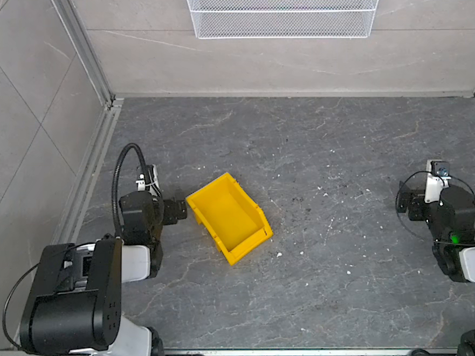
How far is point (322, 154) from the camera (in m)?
1.098
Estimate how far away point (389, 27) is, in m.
1.077
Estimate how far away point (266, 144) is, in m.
1.119
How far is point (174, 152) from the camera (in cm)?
110.1
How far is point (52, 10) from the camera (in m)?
0.993
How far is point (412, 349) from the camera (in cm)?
78.3
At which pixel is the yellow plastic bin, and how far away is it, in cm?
(241, 225), 95.9 cm
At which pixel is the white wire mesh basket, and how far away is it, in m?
(218, 7), 0.904 m
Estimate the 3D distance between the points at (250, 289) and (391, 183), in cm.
45.2
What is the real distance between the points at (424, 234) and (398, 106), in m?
0.424
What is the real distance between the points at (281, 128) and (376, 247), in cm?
42.4
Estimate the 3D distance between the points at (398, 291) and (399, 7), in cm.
70.6
